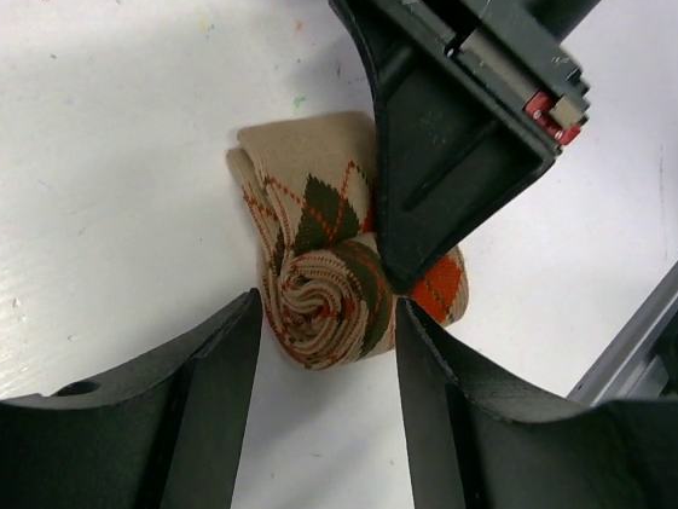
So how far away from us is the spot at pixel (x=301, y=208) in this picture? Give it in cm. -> The spot at pixel (x=301, y=208) appears at a camera distance of 17.9 centimeters.
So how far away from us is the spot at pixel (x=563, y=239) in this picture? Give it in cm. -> The spot at pixel (x=563, y=239) appears at a camera distance of 30.0 centimeters.
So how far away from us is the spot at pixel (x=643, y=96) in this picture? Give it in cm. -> The spot at pixel (x=643, y=96) appears at a camera distance of 38.5 centimeters.
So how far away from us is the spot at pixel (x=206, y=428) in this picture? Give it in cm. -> The spot at pixel (x=206, y=428) appears at a camera distance of 9.3 centimeters.
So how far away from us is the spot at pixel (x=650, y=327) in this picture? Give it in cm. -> The spot at pixel (x=650, y=327) appears at a camera distance of 33.1 centimeters.
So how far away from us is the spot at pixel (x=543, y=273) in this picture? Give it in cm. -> The spot at pixel (x=543, y=273) appears at a camera distance of 28.5 centimeters.
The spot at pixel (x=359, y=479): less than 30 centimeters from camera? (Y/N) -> Y
